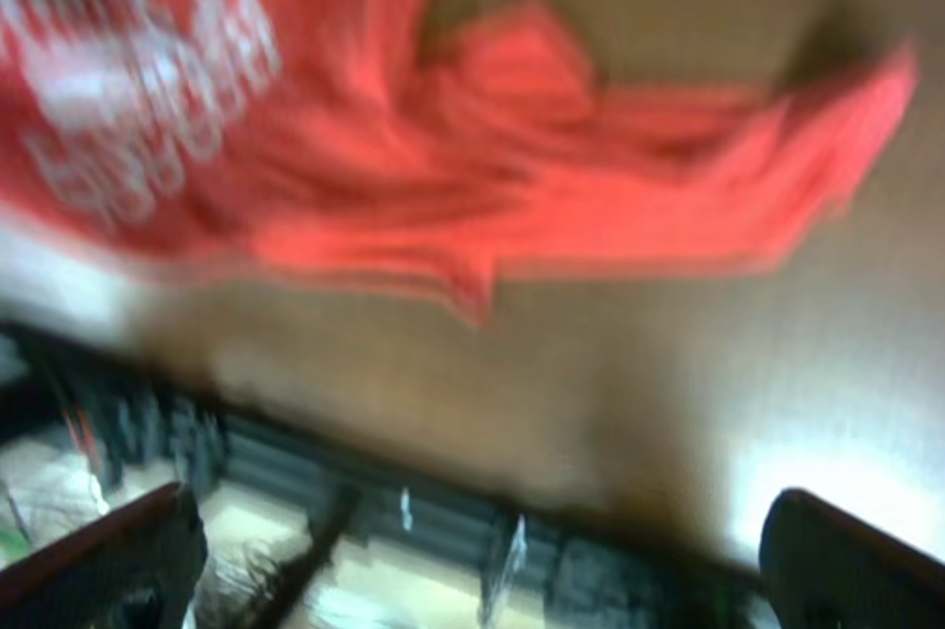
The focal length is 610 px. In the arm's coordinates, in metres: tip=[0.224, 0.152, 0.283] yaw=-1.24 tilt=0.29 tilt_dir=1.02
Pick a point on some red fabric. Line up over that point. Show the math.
Red fabric: pixel (443, 172)
Where the gripper would land: (574, 254)
Gap right in the picture ≈ -0.084 m
Gap up in the picture ≈ 0.050 m
Picture right, in the arm's axes = (cos(yaw), sin(yaw)) = (cos(-1.24), sin(-1.24)) = (0.325, -0.946)
Picture up, in the arm's axes = (-sin(yaw), cos(yaw)) = (0.946, 0.325)
Move = gap right * picture right + gap up * picture up = -0.084 * (0.325, -0.946) + 0.050 * (0.946, 0.325) = (0.020, 0.096) m
Target = tip + move = (0.224, 0.152) + (0.020, 0.096) = (0.244, 0.248) m
Length of the move = sqrt(0.020^2 + 0.096^2) = 0.098 m
Lined up to begin with (within 0.02 m)? 0.098 >= 0.02, so no
